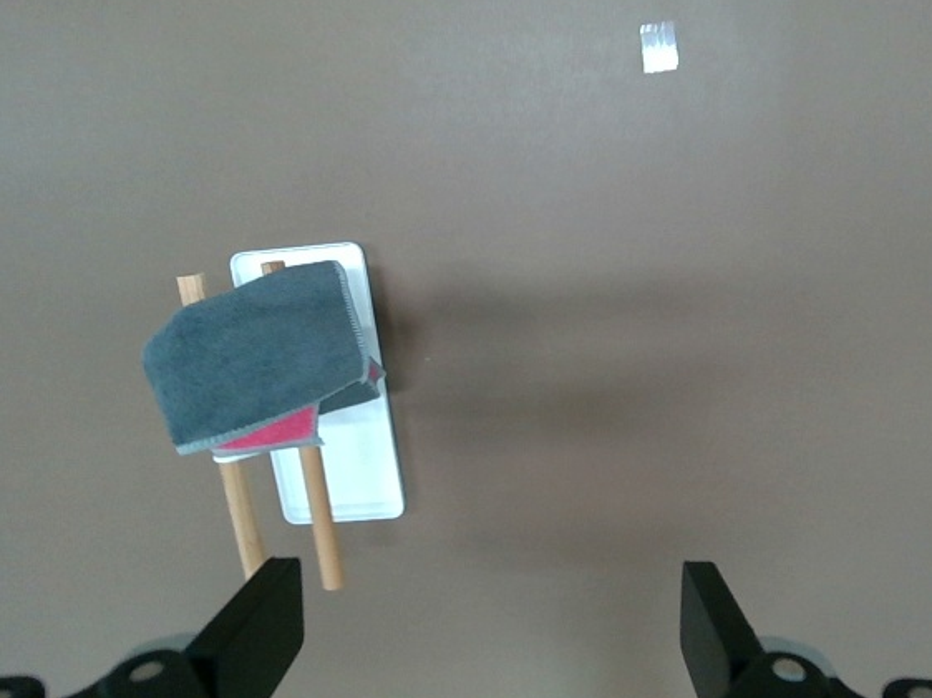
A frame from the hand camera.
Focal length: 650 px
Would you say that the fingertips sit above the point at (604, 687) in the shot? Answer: Yes.
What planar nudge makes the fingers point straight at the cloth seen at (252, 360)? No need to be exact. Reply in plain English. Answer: The in-plane displacement between the gripper axis and the cloth seen at (252, 360) amounts to 16 centimeters left and 2 centimeters up.
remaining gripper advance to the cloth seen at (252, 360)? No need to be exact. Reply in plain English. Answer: The along-axis distance from the fingertips to the cloth seen at (252, 360) works out to 23 centimeters.
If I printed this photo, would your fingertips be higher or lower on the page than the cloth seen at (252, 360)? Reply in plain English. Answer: In the photo, the fingertips appear lower than the cloth seen at (252, 360).
